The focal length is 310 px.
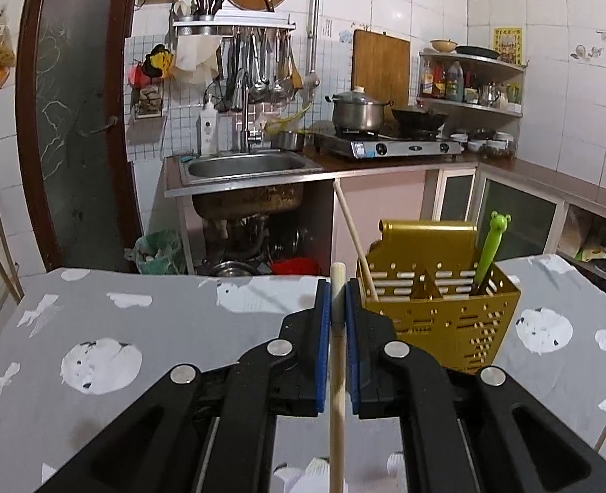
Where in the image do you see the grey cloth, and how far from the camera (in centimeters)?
(137, 335), 35.6 centimeters

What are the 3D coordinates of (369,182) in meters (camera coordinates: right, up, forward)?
(0.277, 0.265, 1.260)

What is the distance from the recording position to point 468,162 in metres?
1.43

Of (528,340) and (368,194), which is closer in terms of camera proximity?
(528,340)

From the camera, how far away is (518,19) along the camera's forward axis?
1.30 m

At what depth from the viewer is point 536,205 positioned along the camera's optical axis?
3.904ft

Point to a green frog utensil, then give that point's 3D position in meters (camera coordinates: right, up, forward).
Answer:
(490, 245), at (0.194, -0.003, 0.281)

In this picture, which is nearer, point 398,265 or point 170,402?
point 170,402

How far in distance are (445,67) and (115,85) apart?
6.463ft

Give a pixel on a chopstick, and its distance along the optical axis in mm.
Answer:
[337, 395], 106 mm

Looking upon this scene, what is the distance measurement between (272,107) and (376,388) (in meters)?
1.52

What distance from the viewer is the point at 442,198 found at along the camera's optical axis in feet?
4.74

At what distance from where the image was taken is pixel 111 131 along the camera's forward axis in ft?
3.92

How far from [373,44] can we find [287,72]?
1.975 feet

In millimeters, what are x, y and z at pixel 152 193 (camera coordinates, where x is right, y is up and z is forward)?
(-760, 246, 1407)

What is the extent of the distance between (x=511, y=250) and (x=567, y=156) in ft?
2.54

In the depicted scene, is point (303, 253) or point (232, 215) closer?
point (232, 215)

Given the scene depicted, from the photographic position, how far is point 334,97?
127.7 centimetres

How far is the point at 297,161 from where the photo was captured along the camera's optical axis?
1.25 metres

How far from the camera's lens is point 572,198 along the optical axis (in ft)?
3.26
